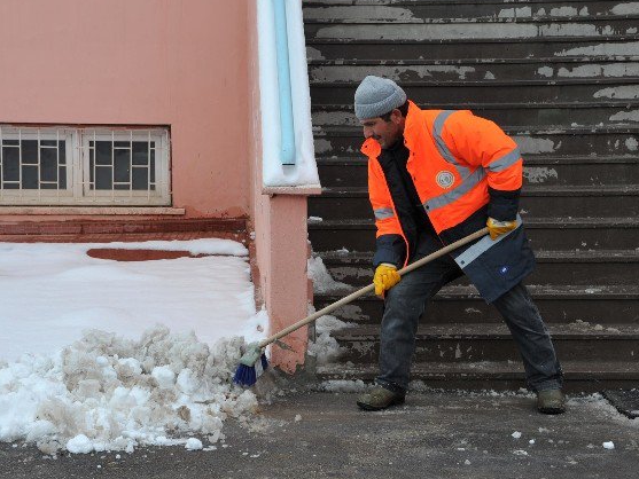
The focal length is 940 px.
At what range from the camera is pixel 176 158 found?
7681 mm

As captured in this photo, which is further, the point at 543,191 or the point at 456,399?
the point at 543,191

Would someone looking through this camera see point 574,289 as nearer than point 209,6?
Yes

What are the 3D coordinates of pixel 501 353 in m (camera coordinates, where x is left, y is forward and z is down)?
(-1.02, 5.26, 0.64)

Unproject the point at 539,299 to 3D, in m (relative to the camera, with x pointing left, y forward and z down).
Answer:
(-1.27, 5.44, 0.35)

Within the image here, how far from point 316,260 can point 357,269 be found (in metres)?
0.27

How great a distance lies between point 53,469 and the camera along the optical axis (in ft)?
12.7

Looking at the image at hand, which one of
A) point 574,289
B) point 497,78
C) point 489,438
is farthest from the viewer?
point 497,78

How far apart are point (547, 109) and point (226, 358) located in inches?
132

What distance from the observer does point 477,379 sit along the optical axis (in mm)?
5074

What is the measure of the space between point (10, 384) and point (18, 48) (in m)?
4.03

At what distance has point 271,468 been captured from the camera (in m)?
3.97

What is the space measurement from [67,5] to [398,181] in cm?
410

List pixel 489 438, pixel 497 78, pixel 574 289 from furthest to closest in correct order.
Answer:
1. pixel 497 78
2. pixel 574 289
3. pixel 489 438

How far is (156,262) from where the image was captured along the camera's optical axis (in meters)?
7.00

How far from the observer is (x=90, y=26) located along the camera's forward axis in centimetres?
757

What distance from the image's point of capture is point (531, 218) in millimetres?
6081

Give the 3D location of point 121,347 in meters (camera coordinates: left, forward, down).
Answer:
(0.99, 4.68, 0.54)

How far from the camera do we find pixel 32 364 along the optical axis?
4.51 meters

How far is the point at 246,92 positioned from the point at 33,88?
5.59ft

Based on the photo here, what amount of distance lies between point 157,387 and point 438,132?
1807 millimetres

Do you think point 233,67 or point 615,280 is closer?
point 615,280

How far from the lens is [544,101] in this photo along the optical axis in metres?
6.98
